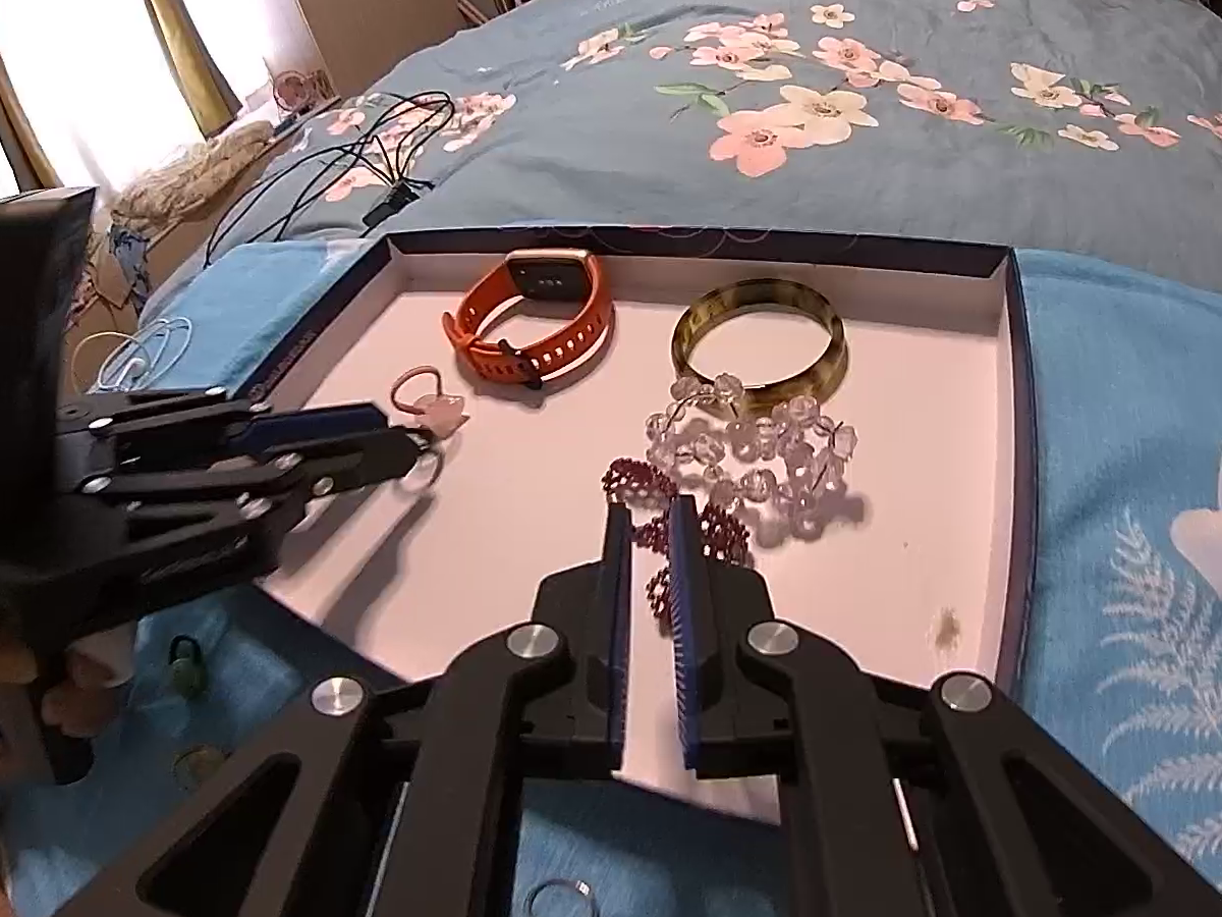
Q: I'd like to know the width of the orange watch at (531, 275).
A: 6.6 cm.
Q: Which one is closer to the lens, the orange watch at (531, 275) or the pink charm at (440, 409), in this image?
A: The pink charm.
Q: In this picture, how far from the camera is the shallow white tray at (406, 575)?
A: 18.9 cm.
